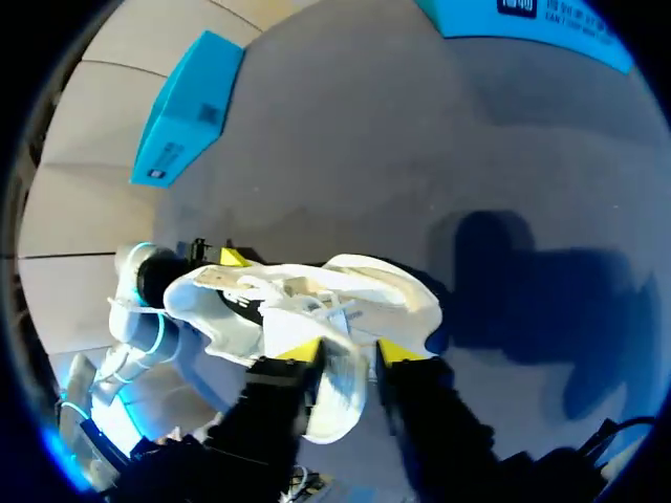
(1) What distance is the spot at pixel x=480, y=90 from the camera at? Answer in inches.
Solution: Roughly 5.6 in.
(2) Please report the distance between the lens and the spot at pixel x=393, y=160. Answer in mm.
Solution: Looks like 189 mm.
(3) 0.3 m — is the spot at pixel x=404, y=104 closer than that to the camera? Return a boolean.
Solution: true
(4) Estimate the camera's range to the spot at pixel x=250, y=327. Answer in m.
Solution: 0.235 m.
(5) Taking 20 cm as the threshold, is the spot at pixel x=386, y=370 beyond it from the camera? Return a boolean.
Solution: false
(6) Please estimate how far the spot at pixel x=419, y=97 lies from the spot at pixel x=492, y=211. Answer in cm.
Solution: Straight line: 13.2 cm.
